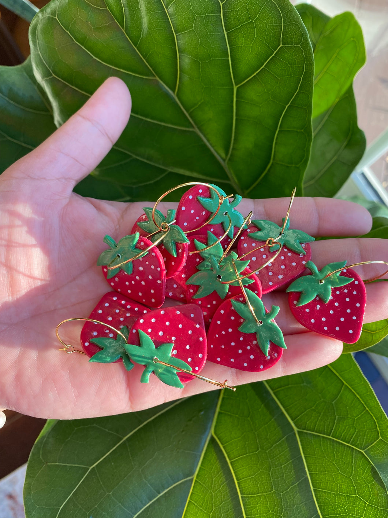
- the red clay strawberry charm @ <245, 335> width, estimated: 1 in
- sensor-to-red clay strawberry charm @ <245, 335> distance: 8 in
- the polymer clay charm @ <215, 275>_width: 1 in
